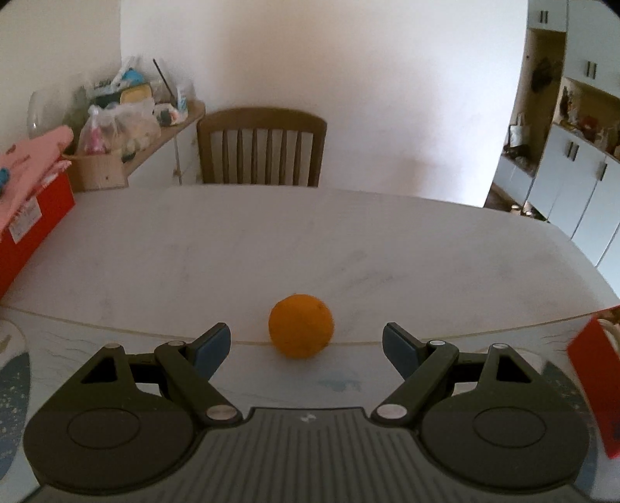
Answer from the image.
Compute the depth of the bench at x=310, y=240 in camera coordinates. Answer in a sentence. The bench at x=310, y=240 is at a depth of 374 mm.
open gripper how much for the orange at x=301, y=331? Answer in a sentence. From the image, the width of the orange at x=301, y=331 is estimated at 54 mm.
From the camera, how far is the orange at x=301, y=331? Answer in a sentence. Seen from the camera, the orange at x=301, y=331 lies at a depth of 219 mm.
